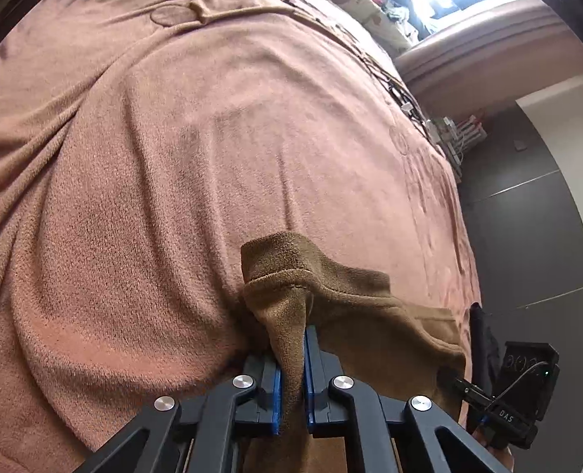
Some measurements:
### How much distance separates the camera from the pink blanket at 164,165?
12.2 cm

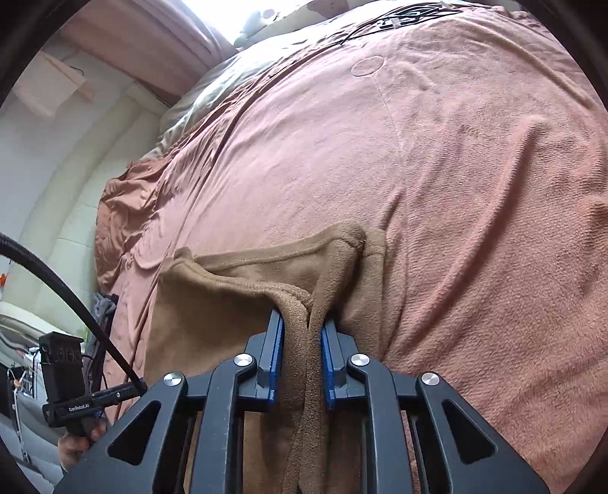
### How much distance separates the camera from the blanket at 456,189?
15.1 cm

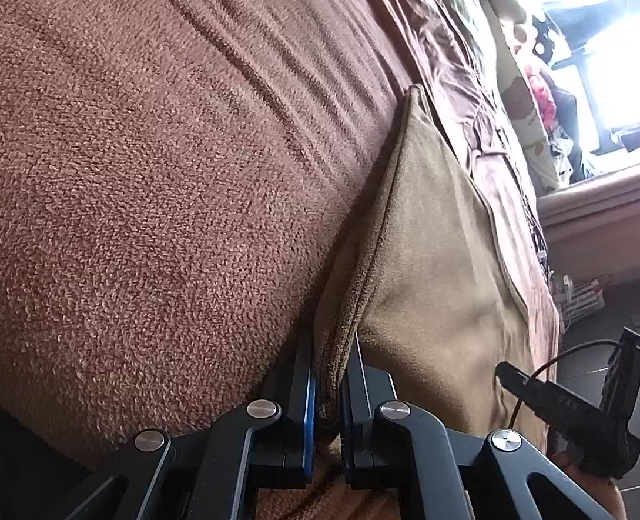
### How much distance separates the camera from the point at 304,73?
17.7 cm

